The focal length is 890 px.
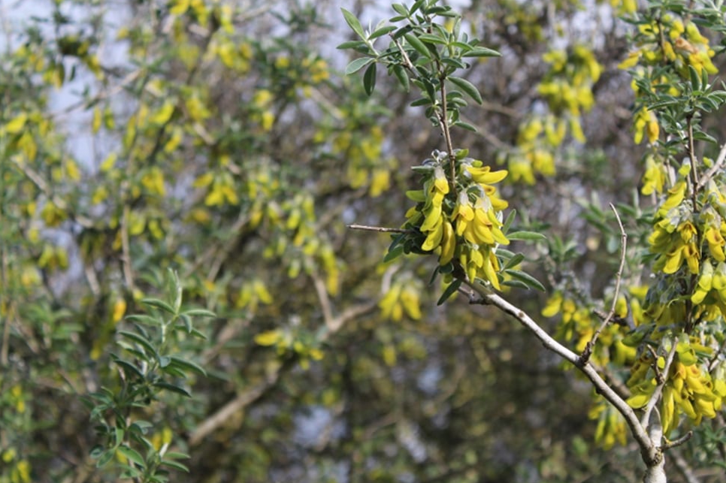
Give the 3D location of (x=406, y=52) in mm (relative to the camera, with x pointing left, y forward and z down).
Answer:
(-79, 1626, -345)

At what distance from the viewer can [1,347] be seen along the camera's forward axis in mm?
3723

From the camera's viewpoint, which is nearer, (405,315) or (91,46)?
(91,46)

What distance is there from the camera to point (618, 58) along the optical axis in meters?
4.13

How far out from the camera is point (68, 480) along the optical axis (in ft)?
12.8

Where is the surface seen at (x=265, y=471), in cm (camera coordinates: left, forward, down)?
(57, 525, 135)

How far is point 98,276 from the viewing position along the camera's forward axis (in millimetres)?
4430

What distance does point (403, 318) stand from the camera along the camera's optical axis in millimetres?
5138

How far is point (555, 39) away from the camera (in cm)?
416

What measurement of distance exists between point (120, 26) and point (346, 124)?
1729mm

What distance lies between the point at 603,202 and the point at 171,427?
2464mm

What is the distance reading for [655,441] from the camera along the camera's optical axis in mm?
1691

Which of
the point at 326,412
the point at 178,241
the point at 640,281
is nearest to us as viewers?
the point at 640,281

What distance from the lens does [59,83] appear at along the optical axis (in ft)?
12.0

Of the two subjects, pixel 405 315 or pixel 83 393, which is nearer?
pixel 83 393

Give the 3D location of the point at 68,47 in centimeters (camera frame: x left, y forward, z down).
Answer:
(121, 365, -80)

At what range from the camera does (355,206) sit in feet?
17.0

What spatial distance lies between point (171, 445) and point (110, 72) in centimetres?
155

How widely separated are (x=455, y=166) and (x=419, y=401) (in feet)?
13.9

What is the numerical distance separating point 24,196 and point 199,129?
1103mm

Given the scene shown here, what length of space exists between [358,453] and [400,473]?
27 cm

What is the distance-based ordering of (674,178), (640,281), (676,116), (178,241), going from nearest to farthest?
(676,116) → (674,178) → (640,281) → (178,241)
